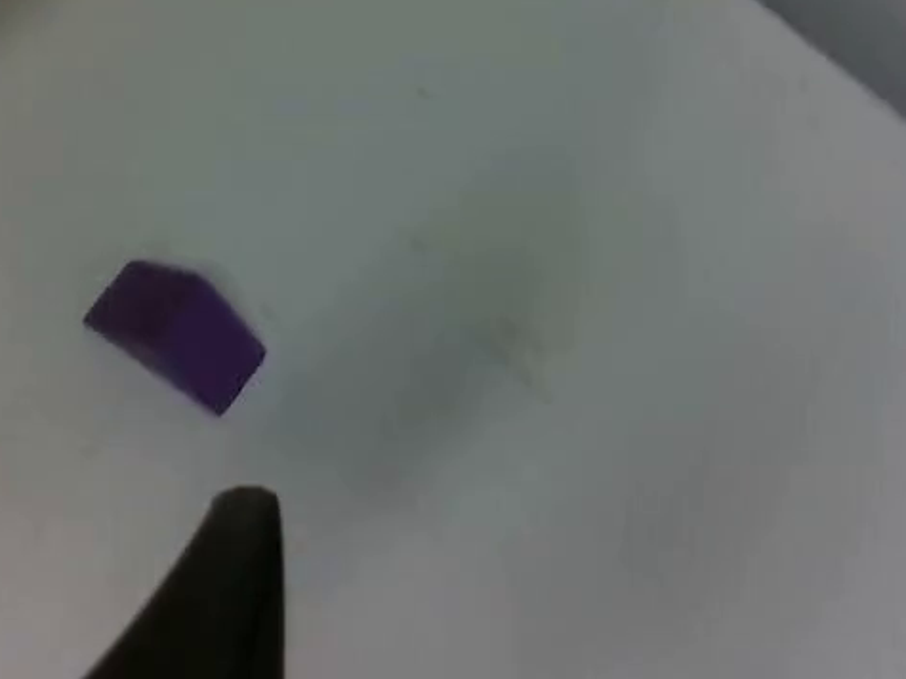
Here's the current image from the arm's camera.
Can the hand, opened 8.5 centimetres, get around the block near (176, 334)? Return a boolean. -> True
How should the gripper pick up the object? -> Grip it gently by two opposite sides
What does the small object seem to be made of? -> Possibly painted wood or plastic
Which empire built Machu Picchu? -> The Inca Empire built Machu Picchu in the 15th century.
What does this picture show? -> A blurry view of a small object on a pale, slightly smudged surface, with a dark gripper finger at the lower left.
